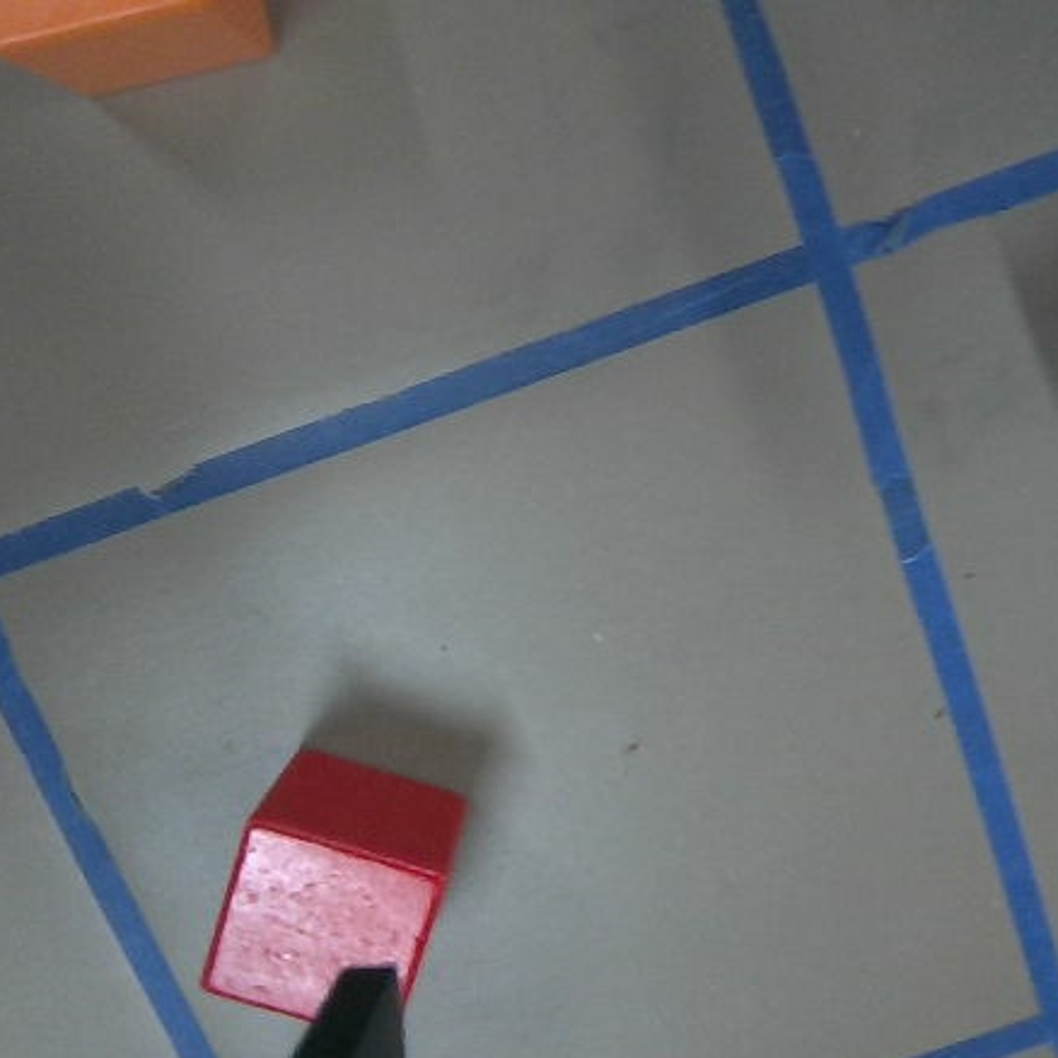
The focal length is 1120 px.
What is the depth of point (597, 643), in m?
0.312
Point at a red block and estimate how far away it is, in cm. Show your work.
Pixel: (344, 863)
Opposite edges: (298, 1016), (372, 768)
Size in pixels = √((372 − 298)² + (1016 − 768)²) = 259 px
Actual size ≈ 6.6 cm
Distance from the camera = focal length × actual size ÷ size in pixels = 1120 × 6.6 ÷ 259 = 28.5 cm
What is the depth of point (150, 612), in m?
0.304
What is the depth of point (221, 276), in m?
0.287
